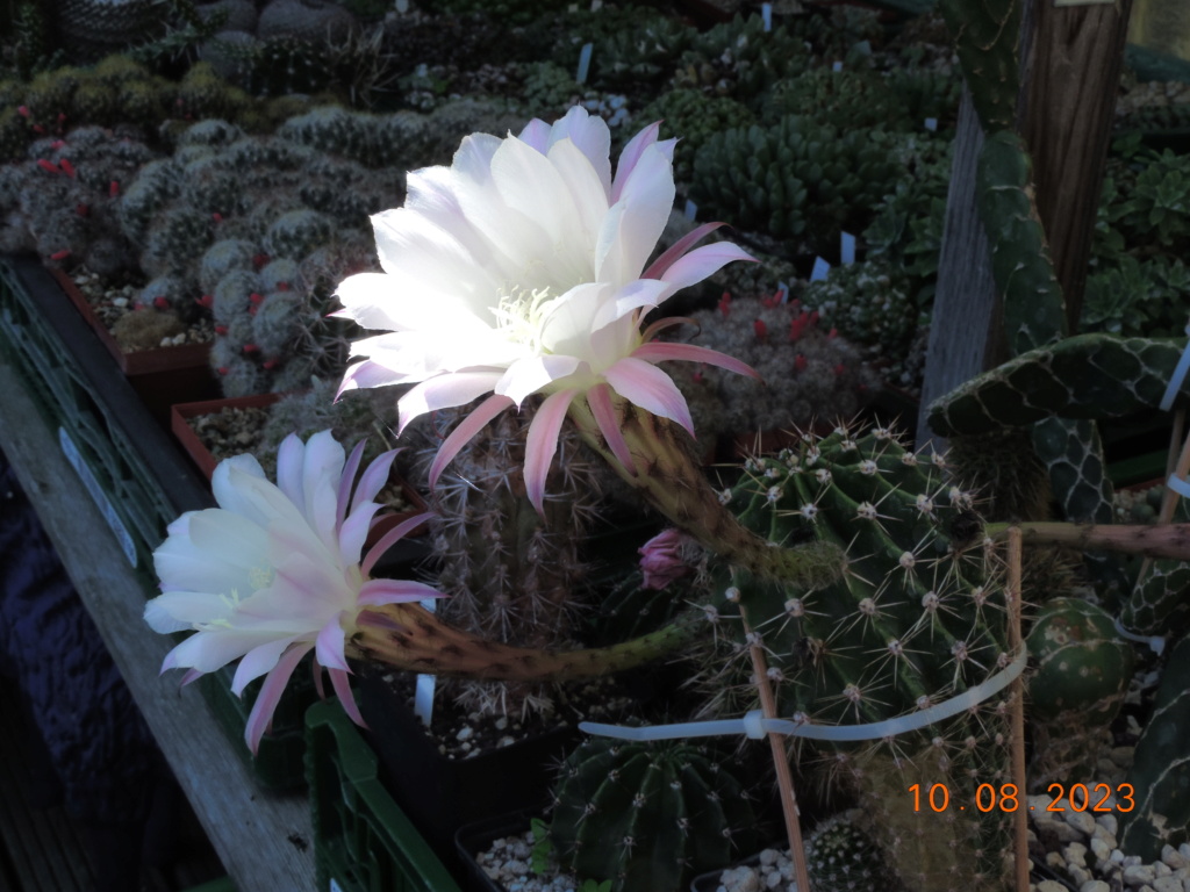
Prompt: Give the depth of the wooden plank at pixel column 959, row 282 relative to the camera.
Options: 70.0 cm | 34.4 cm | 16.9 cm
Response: 70.0 cm

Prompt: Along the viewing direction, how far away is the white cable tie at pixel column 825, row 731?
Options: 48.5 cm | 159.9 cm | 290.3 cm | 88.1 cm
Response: 48.5 cm

